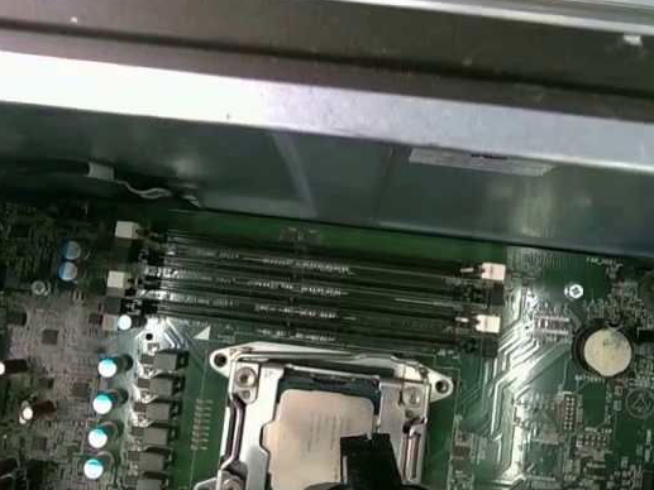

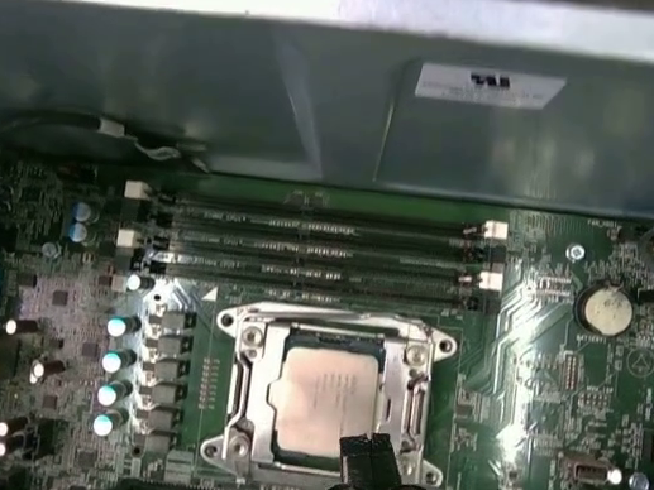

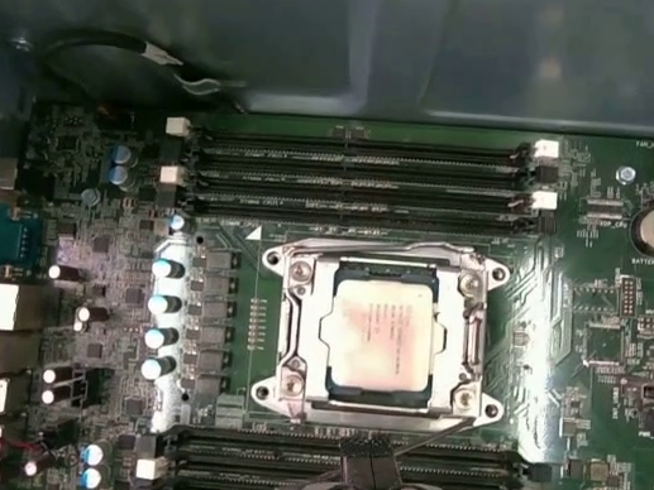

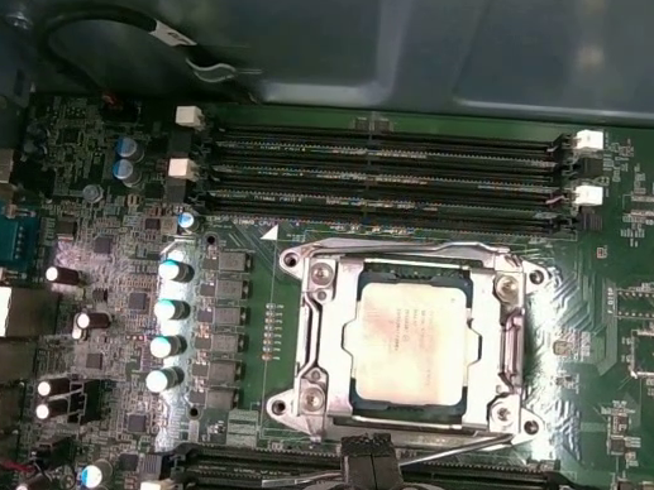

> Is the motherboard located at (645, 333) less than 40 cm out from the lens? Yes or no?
yes
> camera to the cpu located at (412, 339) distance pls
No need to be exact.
It's 18 cm away.
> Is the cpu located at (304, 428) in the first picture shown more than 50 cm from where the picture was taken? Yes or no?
no
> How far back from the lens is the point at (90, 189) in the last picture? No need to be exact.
That's 20 cm.
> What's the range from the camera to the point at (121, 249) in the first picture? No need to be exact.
I'd estimate 20 cm.
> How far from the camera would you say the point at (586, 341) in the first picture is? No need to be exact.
20 cm from the camera.
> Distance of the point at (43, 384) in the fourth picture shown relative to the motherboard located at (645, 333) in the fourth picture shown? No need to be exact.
roughly 22 cm
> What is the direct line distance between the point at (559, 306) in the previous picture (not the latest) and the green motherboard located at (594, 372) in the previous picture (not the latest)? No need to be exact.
It's about 3 cm.
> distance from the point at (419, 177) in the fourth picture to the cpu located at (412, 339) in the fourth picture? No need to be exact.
It's about 6 cm.
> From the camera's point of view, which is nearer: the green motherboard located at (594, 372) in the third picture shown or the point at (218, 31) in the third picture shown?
That's the point at (218, 31) in the third picture shown.
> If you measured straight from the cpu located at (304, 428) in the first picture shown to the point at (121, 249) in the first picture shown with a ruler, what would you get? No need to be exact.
It's about 10 cm.
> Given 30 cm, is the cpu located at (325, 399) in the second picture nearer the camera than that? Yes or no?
yes
